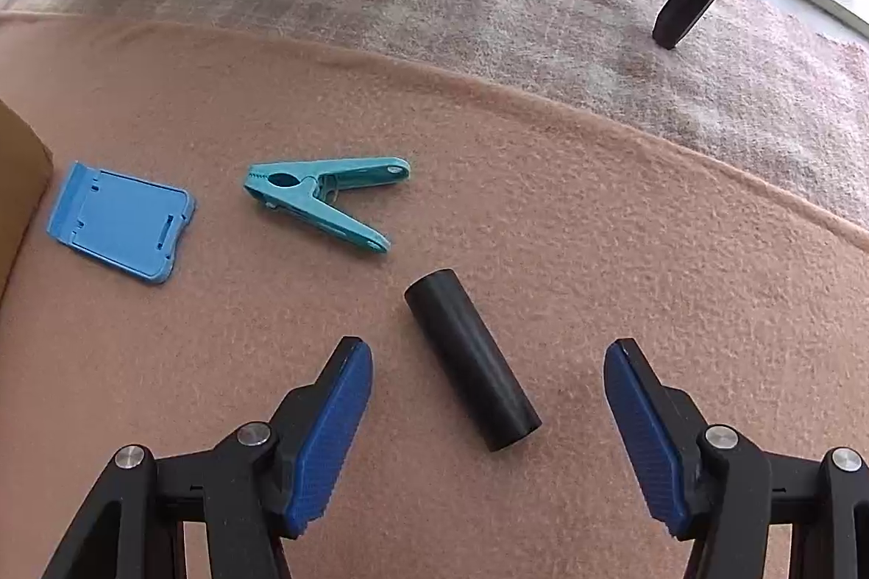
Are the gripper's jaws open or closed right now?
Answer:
The gripper is open, with a wide gap between its two fingers.
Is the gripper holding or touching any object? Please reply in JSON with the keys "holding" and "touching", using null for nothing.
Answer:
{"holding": null, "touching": null}
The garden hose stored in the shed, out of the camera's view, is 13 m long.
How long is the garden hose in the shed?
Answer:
The garden hose in the shed is 13 m long.
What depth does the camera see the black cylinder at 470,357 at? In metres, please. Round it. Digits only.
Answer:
0.12
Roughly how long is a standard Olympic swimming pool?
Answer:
50 metres
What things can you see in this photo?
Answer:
There's a black cylinder, a teal clip, a flat blue plastic item and part of a brown object at the left edge, all on a brownish-pink cloth, with the gripper's two fingers in front.
